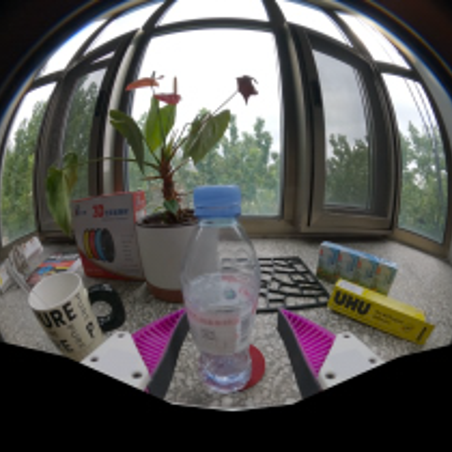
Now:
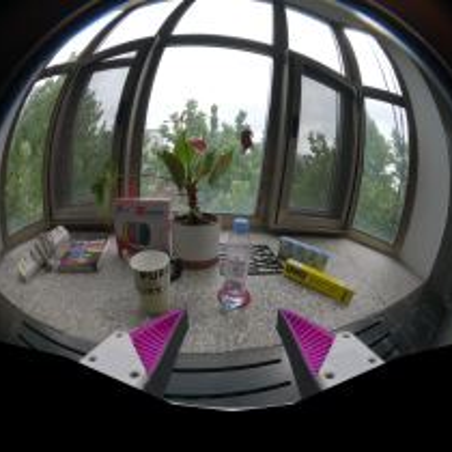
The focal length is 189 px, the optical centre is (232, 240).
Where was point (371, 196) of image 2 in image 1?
[413, 189]
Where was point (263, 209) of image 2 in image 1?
[290, 209]
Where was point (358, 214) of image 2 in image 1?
[403, 210]
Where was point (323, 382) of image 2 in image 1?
on the gripper
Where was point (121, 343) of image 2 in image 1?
on the gripper
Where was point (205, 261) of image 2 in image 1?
hidden
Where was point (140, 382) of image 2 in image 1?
on the gripper
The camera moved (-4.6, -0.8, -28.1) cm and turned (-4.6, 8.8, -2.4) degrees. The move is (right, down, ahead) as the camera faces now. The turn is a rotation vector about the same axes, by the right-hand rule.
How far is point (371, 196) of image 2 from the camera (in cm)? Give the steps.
In image 1: (413, 189)
Lens distortion: too large to triangulate
Depth by eye ≈ 99.3 cm
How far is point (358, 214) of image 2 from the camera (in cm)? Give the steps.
In image 1: (403, 210)
Lens distortion: too large to triangulate
Depth by eye ≈ 109.7 cm
